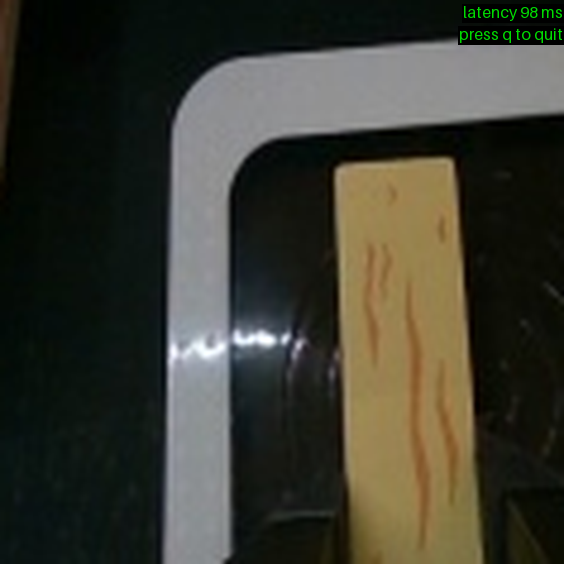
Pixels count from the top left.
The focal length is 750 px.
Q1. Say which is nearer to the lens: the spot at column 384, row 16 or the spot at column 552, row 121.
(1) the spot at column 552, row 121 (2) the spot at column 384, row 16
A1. (1)

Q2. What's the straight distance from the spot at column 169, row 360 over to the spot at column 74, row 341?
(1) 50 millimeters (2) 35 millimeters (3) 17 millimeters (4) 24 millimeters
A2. (1)

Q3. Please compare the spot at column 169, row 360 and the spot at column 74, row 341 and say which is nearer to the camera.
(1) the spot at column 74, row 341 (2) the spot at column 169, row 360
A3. (2)

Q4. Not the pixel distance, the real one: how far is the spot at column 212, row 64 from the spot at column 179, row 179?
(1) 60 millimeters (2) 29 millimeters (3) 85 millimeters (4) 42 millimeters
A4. (1)

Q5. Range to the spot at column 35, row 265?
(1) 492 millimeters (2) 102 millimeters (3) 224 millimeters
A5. (3)

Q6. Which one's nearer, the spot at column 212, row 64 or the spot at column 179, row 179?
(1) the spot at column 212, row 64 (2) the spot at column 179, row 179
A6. (2)

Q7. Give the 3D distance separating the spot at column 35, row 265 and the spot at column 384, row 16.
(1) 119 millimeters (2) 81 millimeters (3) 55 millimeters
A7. (1)

